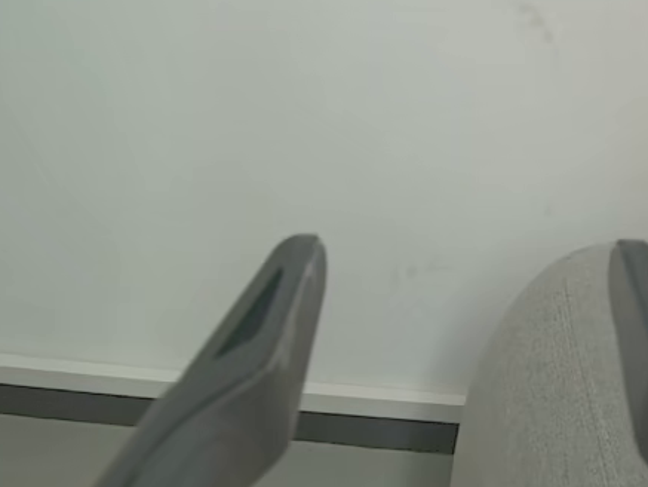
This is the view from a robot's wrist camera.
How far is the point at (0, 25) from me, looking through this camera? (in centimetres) 56.7
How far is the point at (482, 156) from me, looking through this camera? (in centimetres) 55.6
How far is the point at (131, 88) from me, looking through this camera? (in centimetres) 57.5
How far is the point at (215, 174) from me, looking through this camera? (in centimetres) 60.2
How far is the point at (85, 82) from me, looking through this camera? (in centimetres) 57.9
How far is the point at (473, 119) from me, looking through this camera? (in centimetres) 54.1
